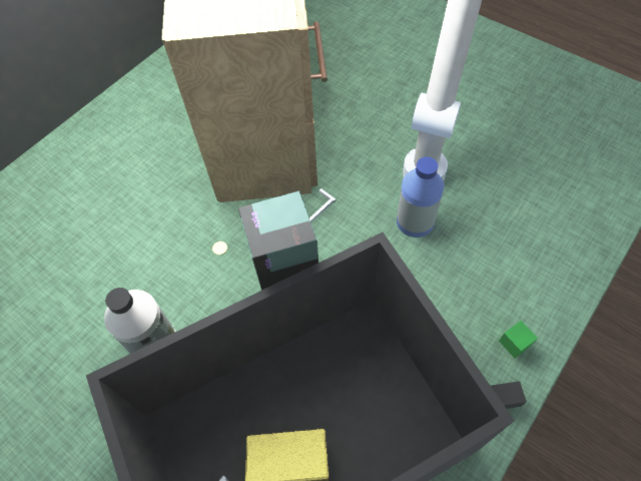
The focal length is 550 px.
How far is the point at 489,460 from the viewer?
70.2 centimetres

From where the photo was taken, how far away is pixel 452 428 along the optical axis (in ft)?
2.366

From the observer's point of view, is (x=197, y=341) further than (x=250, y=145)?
No

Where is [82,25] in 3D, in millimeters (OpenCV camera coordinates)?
(-413, -373, 952)

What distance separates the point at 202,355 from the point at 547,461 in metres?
1.040

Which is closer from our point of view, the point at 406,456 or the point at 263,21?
the point at 263,21

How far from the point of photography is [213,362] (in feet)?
2.347

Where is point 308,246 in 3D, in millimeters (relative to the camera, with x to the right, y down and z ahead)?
(-13, 6, 629)

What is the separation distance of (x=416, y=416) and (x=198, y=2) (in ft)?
1.957

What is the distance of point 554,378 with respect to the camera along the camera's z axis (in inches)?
29.65

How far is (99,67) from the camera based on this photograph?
102.7cm

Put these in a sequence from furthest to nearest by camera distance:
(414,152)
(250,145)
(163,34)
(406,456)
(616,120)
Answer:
(616,120) > (414,152) > (250,145) > (406,456) > (163,34)

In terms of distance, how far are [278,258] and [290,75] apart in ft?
0.790

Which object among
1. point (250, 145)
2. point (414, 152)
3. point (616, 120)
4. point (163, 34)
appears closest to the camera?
point (163, 34)

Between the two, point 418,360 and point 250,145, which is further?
point 250,145

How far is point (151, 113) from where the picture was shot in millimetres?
1030

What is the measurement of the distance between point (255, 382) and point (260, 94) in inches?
15.39

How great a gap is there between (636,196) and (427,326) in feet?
1.629

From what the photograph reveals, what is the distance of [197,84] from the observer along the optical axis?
69.8 centimetres

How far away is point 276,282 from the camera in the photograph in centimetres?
67.9

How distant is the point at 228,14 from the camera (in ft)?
2.158

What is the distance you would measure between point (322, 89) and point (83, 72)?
439 mm

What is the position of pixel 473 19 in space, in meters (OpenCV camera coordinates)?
(0.197, -0.284, 0.705)
